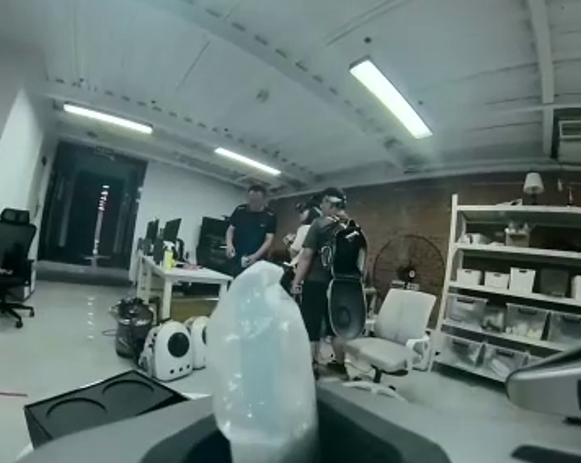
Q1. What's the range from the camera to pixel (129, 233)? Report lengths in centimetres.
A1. 412.7 centimetres

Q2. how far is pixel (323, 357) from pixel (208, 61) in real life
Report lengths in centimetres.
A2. 323.5 centimetres

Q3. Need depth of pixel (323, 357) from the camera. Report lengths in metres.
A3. 2.317 metres

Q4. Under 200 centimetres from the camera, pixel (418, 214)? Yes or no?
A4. No

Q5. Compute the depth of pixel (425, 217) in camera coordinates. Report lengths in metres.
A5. 3.200 metres

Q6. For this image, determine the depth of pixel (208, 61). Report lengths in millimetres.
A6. 2174 millimetres

